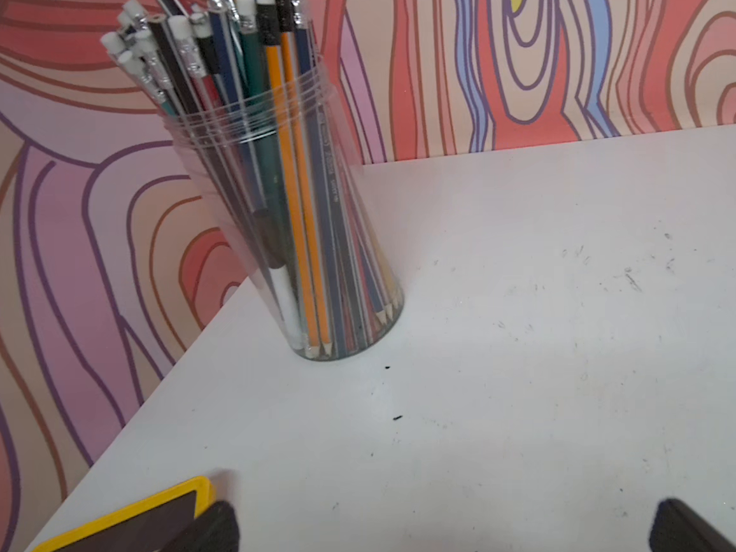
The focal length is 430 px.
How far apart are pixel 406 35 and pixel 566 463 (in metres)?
0.424

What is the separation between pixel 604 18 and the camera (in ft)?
1.208

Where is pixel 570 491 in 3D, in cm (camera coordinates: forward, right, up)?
(16.8, 8.7, -8.6)

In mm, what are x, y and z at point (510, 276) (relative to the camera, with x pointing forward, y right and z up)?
(283, 100, 0)

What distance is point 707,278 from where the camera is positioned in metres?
0.223

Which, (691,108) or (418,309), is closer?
(418,309)

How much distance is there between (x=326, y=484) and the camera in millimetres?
213

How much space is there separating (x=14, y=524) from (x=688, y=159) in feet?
1.758

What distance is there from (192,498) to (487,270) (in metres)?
0.210

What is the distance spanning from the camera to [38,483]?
315mm

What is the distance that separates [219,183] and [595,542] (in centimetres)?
22.1

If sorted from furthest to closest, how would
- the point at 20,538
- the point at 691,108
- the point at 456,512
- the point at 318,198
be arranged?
the point at 691,108 > the point at 20,538 > the point at 318,198 > the point at 456,512

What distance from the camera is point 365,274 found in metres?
0.261

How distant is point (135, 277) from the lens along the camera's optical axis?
14.86 inches

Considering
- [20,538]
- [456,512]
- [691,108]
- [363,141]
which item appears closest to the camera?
[456,512]

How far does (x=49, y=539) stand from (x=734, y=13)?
1.947ft

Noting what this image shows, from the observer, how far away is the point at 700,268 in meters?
0.229

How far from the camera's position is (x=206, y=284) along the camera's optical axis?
1.428ft

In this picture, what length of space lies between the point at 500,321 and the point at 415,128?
0.306 meters

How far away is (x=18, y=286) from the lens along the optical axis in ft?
1.026

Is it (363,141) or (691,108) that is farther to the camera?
(363,141)

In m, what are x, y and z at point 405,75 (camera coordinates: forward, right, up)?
(0.473, 0.046, 0.205)

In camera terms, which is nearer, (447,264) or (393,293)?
(393,293)
